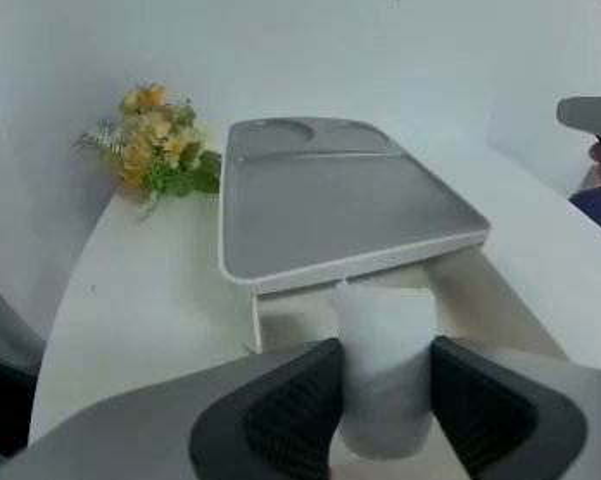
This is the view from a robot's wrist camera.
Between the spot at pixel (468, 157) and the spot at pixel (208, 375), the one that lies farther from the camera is the spot at pixel (468, 157).
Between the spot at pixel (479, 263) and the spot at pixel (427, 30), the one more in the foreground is the spot at pixel (479, 263).
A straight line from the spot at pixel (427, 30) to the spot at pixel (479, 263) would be 47.2 centimetres long.
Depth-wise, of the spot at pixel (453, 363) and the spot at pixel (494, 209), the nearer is the spot at pixel (453, 363).
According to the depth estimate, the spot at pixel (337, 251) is 15.9 centimetres from the camera.
